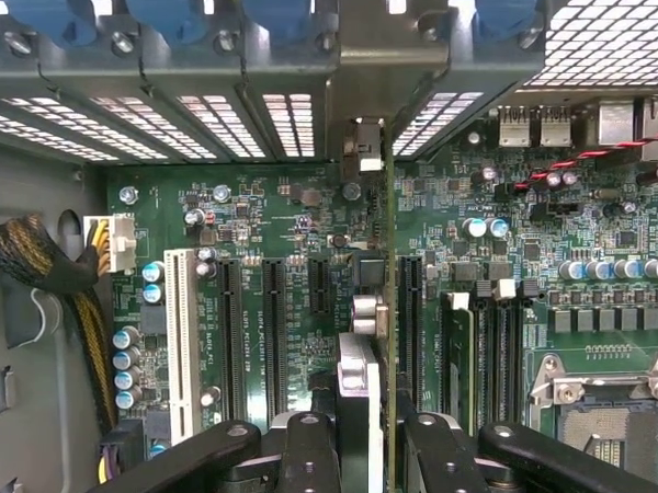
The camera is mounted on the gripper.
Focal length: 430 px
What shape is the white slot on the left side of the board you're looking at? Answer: It is a long, narrow rectangle.
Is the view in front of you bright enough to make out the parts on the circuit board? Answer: Yes, the scene is well lit and the parts on the board are easy to make out.
Compared with point <597, 144>, is point <36, 285> closer to the camera? Write 1 for yes and 0 for no. Answer: 1
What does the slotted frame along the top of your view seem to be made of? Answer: Bare gray metal
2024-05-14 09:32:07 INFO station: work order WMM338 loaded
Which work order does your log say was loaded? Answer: The log says work order WMM338 was loaded.
